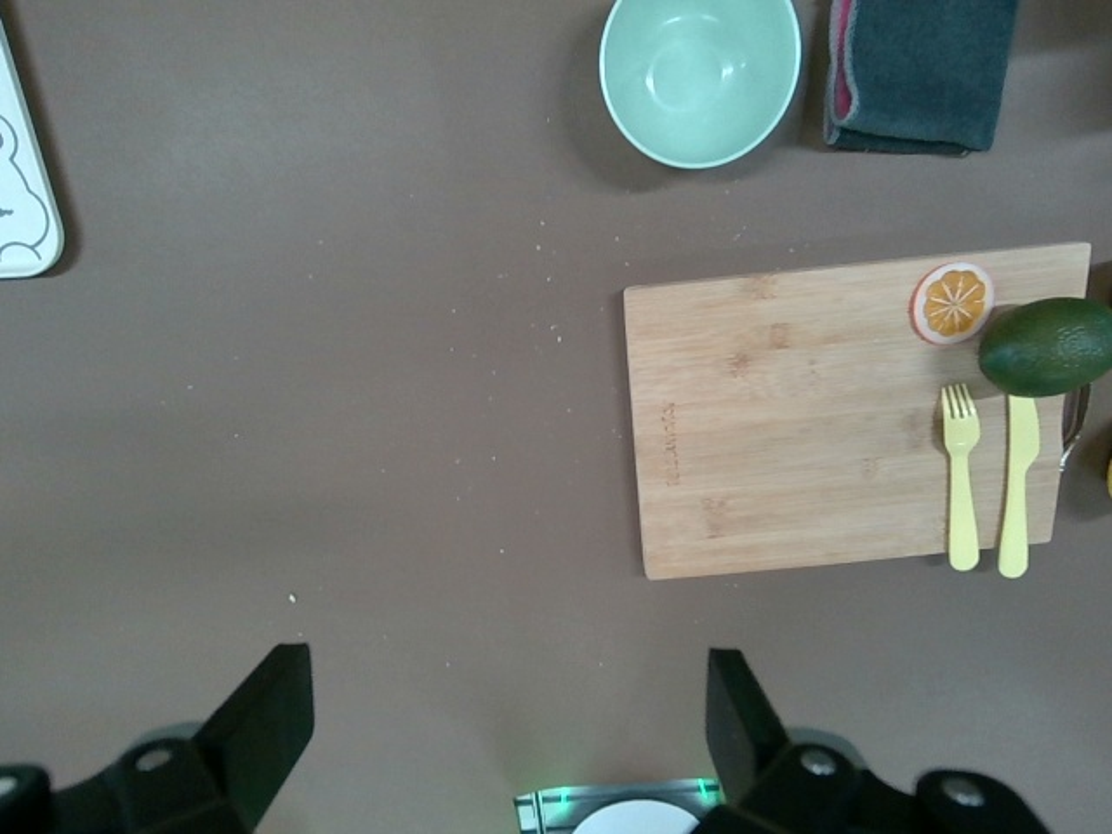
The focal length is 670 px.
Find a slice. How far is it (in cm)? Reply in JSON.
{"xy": [956, 296], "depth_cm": 47.4}
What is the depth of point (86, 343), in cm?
50.9
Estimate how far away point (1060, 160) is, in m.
0.46
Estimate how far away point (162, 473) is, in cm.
54.1
